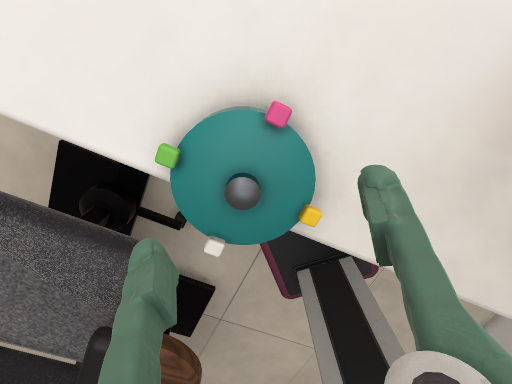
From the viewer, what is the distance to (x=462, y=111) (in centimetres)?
21.9

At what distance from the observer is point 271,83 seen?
0.21m

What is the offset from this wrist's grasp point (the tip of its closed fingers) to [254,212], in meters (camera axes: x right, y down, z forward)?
(-0.004, 0.000, 0.082)

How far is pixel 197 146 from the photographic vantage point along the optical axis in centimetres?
19.6

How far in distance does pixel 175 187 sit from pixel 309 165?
0.362 feet

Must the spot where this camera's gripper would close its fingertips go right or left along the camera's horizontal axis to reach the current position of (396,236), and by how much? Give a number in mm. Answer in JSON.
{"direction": "right", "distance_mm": 43}

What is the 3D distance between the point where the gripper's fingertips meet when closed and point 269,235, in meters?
0.10

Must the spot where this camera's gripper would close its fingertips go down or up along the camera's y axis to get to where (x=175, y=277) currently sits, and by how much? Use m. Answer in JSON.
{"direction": "down", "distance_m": 0.027}

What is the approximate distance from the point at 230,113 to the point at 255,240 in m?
0.11

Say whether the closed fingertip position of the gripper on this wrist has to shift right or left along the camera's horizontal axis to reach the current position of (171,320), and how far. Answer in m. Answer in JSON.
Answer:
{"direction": "left", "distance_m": 0.038}

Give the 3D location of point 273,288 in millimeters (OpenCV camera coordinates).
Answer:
(89, 489, 1314)

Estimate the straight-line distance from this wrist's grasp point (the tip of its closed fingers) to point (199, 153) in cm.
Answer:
9.1

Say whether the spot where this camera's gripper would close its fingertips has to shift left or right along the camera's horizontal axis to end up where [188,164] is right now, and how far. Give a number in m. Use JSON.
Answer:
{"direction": "left", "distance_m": 0.055}

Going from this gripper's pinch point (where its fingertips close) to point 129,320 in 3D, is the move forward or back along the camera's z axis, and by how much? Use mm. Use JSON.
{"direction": "back", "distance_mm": 43}

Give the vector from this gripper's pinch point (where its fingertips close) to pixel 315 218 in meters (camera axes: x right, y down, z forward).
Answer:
(0.047, 0.005, 0.083)

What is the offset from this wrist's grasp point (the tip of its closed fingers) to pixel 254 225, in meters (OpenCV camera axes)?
(-0.004, 0.011, 0.089)

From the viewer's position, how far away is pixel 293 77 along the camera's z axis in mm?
206

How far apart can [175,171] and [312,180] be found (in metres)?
0.11

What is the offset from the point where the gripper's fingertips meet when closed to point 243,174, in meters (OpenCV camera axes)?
(-0.012, -0.031, 0.064)

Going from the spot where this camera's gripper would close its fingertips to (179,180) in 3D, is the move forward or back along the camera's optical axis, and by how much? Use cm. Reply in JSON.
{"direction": "forward", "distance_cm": 7.4}
